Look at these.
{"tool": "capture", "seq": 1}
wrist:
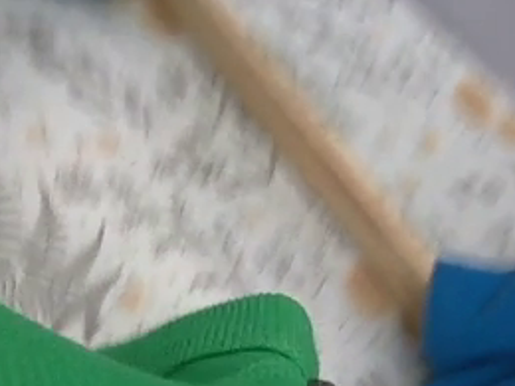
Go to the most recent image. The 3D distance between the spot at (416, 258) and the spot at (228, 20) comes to 7.7 inches.
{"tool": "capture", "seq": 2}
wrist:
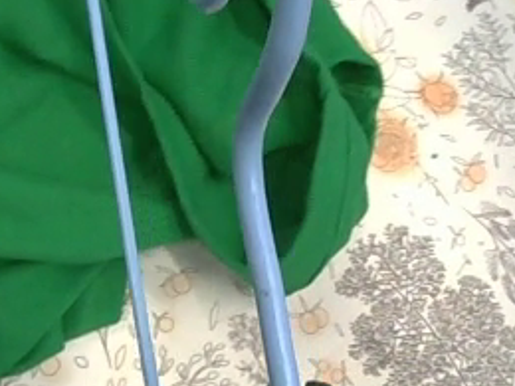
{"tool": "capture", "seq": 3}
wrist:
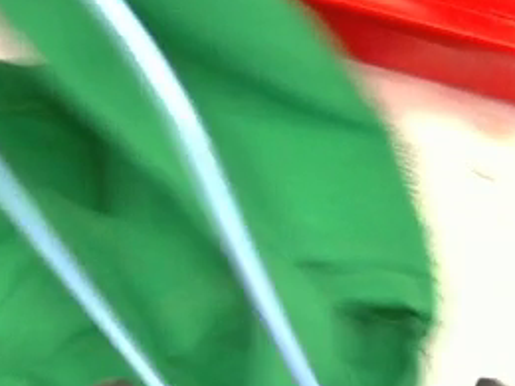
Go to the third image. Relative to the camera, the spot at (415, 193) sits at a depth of 14.6 inches.
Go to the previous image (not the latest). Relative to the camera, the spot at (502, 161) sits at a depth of 16.3 inches.
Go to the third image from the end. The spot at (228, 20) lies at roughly 20.4 inches from the camera.
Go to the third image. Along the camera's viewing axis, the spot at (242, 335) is 12.0 inches out.
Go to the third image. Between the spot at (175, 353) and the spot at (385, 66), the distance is 7.4 inches.
